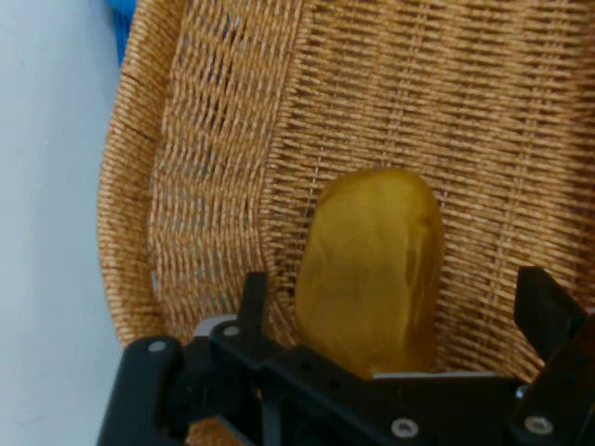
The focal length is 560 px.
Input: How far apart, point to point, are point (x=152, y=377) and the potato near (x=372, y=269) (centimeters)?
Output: 11.3 cm.
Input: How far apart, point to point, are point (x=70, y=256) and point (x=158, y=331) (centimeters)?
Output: 14.9 cm.
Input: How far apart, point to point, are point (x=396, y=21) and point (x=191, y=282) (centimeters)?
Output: 15.8 cm.
